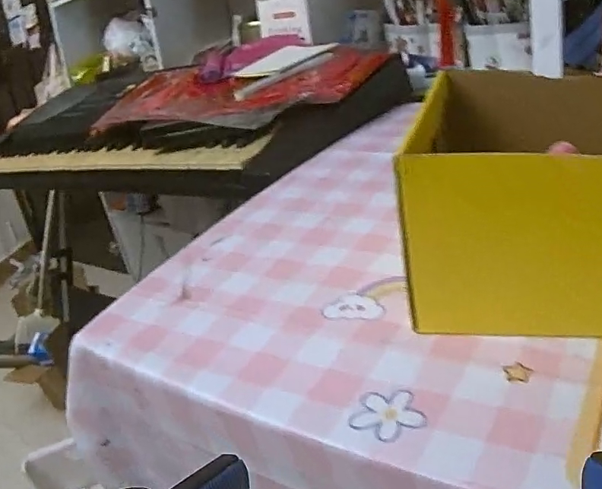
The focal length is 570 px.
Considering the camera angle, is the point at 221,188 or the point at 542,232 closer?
the point at 542,232

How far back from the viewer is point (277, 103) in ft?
2.274

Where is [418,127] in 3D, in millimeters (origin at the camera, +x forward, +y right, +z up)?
(337, 69, 72)

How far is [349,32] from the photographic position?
96.2 centimetres

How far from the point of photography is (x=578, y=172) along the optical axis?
10.22 inches

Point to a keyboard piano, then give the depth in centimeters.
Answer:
(187, 133), 74.0 centimeters

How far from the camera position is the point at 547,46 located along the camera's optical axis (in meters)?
0.658

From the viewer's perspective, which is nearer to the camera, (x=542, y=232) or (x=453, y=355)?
(x=542, y=232)

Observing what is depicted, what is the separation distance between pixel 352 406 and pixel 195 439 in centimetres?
12.3

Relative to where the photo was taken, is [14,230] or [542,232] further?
[14,230]

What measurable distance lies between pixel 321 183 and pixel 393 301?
23.4 centimetres

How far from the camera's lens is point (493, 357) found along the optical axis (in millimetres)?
312

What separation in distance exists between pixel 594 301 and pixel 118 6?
143.5 centimetres

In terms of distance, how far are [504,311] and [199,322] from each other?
0.215 metres

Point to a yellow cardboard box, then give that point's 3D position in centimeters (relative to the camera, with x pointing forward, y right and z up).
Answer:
(597, 247), at (27.6, 15.8, 0.2)

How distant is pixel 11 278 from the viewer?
94.75 inches

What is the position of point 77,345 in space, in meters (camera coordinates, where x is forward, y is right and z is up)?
(0.422, -0.180, -0.073)

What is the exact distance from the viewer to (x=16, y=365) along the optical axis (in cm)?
143.0

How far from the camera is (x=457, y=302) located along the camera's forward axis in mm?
324
